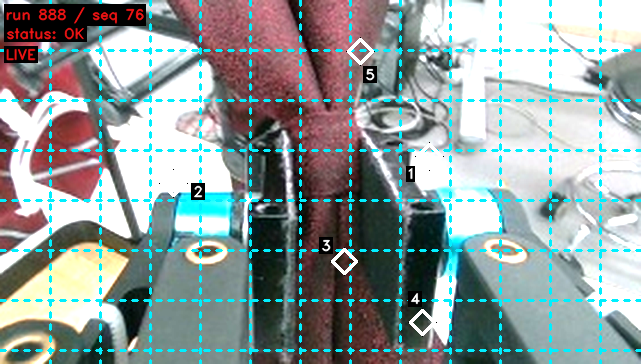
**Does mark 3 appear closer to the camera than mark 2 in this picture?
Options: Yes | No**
Yes

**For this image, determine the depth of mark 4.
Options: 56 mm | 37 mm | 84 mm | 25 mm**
84 mm

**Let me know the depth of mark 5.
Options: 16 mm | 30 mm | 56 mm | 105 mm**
105 mm

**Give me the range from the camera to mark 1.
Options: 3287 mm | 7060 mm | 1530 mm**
1530 mm

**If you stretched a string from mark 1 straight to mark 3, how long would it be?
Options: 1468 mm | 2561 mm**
1468 mm

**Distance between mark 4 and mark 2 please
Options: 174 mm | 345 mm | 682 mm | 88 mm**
345 mm

